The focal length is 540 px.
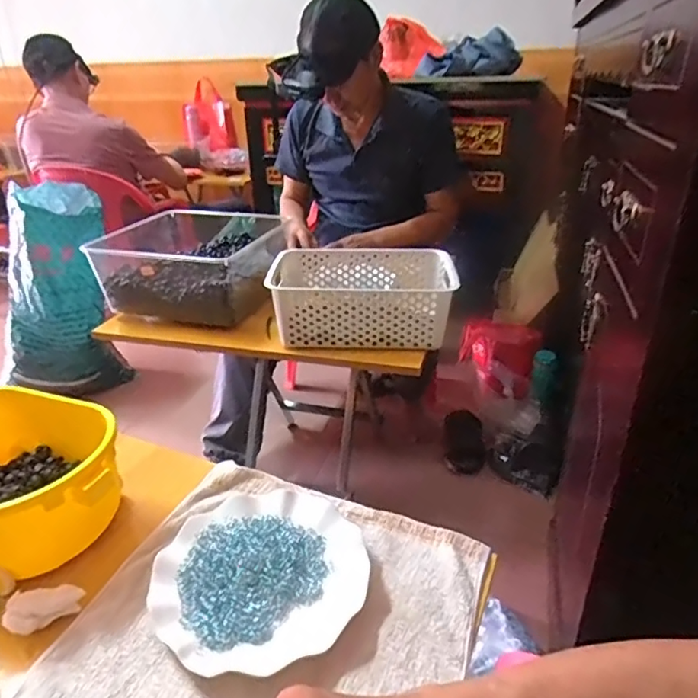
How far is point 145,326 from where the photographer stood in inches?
40.29

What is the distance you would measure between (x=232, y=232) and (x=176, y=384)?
2.947 ft

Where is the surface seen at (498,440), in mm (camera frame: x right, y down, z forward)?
(383, 235, 1387)

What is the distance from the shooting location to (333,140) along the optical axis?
136.8cm

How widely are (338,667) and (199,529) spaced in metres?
0.183

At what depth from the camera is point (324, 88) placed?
1166mm

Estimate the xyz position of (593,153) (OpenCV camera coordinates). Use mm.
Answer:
(546, -437, 1213)

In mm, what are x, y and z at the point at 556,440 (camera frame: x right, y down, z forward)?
(529, 234, 1382)

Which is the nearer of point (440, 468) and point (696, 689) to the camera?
point (696, 689)

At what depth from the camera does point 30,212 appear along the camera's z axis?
143.8cm

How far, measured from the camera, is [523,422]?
4.579ft

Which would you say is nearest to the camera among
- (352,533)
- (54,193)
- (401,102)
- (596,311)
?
(352,533)

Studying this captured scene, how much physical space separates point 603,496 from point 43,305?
1.528 m

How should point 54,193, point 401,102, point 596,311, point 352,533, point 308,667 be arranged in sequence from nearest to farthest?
point 308,667 → point 352,533 → point 596,311 → point 401,102 → point 54,193

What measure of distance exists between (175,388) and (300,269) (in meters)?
1.045

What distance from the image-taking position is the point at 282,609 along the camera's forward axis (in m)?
0.454

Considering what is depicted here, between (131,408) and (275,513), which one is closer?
(275,513)

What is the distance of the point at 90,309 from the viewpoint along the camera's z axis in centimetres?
163.6

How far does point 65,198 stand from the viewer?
1715 mm

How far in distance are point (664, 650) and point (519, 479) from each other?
3.347 feet

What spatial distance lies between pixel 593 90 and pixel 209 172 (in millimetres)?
1799

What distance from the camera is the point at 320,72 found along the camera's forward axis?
3.781 feet

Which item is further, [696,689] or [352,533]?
[352,533]
